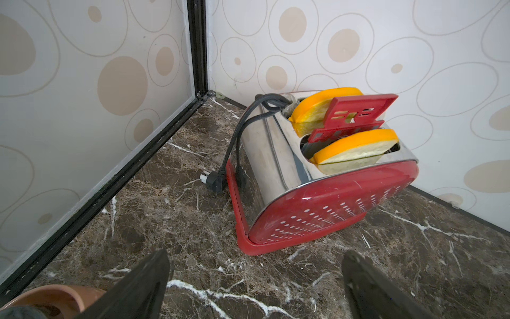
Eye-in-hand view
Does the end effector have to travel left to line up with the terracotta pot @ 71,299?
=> yes
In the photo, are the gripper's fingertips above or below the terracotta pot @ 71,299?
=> above
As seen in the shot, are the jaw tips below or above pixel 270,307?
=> above
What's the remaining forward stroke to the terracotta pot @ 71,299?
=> ~0.039 meters
